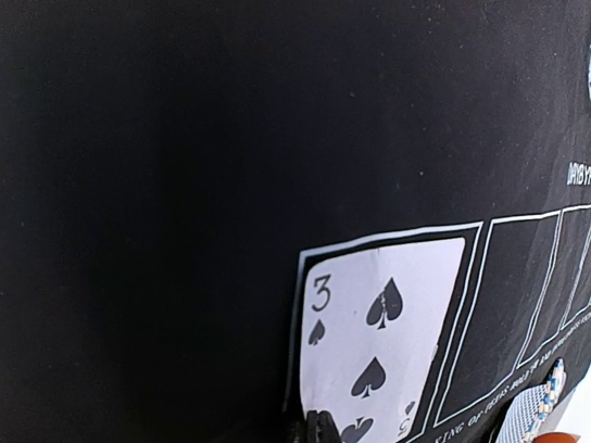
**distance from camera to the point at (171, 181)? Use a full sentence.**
The point at (171, 181) is at a depth of 5.6 centimeters.

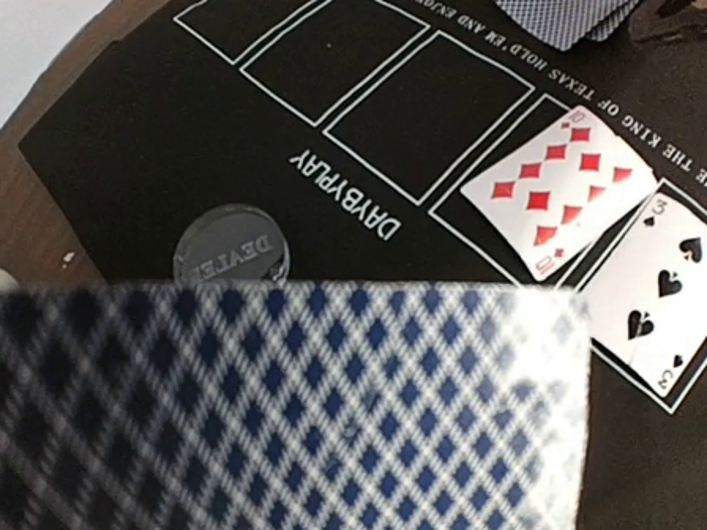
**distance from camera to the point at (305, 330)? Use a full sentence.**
The point at (305, 330) is at a depth of 4.5 centimeters.

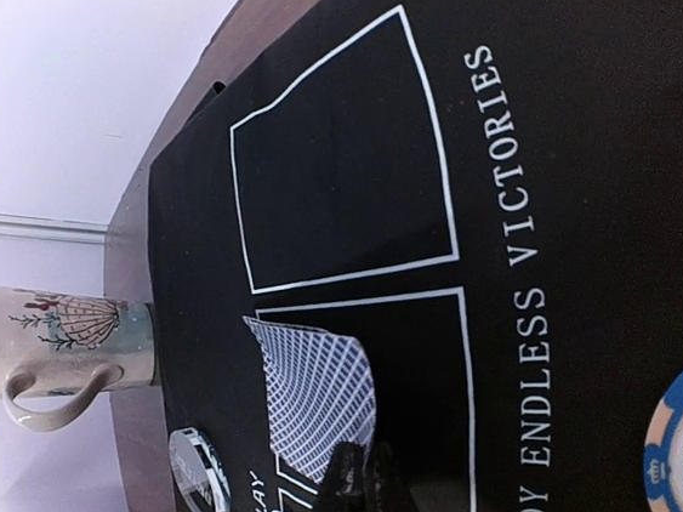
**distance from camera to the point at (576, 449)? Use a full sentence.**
The point at (576, 449) is at a depth of 6.9 centimeters.

